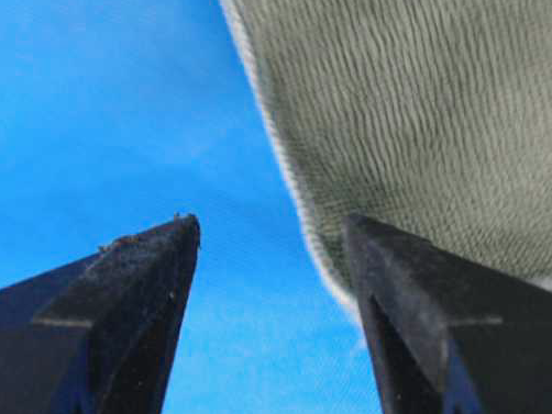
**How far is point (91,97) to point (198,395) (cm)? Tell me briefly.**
9.9 centimeters or so.

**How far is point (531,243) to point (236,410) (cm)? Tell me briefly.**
10.4 centimeters or so.

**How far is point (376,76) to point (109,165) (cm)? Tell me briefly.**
7.9 centimeters or so.

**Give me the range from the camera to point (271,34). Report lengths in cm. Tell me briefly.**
Close to 17.2 centimeters.

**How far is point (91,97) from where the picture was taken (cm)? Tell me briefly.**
It's roughly 19.5 centimeters from the lens.

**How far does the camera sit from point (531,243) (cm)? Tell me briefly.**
Its depth is about 18.6 centimeters.

